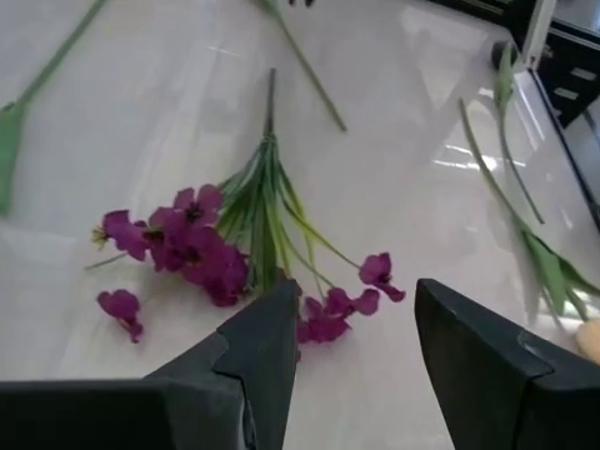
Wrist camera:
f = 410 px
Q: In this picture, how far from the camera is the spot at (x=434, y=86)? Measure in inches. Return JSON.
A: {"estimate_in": 19.5}
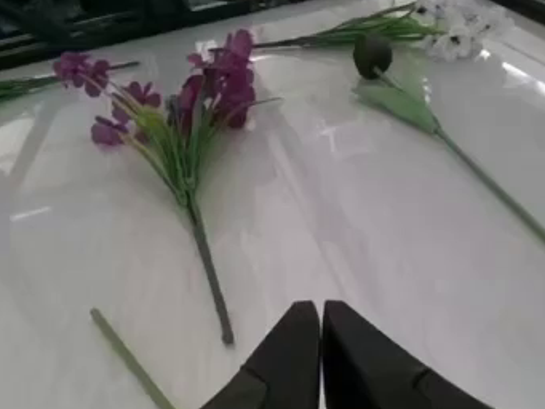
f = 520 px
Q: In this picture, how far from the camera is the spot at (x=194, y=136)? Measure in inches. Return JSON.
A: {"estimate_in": 14.8}
